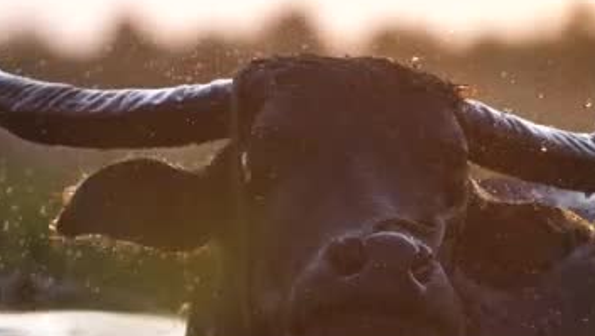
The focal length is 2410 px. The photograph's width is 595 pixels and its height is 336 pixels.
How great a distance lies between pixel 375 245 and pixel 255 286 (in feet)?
4.92

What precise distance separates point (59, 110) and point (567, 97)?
58.3 ft

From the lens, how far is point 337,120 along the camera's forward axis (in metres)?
8.95

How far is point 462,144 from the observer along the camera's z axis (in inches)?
363

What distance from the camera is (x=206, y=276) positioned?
9896 millimetres

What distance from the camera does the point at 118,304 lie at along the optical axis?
15.7 m

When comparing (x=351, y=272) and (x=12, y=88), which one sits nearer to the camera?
(x=351, y=272)

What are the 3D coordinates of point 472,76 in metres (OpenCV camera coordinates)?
(1.87, -0.97, 25.61)

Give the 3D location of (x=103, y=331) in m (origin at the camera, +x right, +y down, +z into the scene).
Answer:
(-0.93, 0.79, 11.62)

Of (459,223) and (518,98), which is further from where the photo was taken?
(518,98)

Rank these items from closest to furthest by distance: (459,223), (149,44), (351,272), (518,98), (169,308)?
(351,272) → (459,223) → (169,308) → (149,44) → (518,98)

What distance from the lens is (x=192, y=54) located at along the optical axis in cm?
2268

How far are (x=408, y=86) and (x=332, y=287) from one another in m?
1.59

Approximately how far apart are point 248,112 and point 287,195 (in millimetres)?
611

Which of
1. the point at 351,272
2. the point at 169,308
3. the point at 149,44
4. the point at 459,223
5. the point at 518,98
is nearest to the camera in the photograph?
the point at 351,272

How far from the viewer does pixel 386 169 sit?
29.0 ft

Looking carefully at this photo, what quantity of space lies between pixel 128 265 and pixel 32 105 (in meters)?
6.54

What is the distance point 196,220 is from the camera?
963 centimetres

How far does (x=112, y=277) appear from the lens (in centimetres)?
1611

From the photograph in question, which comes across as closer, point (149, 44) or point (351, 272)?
point (351, 272)

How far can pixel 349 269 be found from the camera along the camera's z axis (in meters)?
7.84

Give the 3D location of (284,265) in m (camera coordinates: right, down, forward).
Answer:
(-0.05, 0.36, 8.77)

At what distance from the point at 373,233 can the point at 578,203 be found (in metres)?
3.93
